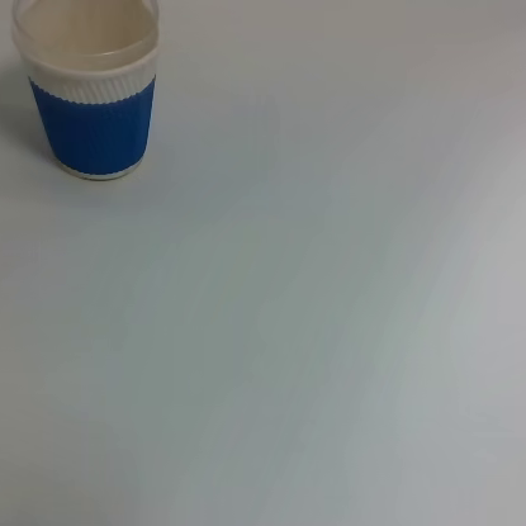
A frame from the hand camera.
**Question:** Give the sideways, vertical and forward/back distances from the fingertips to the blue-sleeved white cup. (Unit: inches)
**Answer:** Left: 2.3 inches, up: 1.2 inches and forward: 9.3 inches.

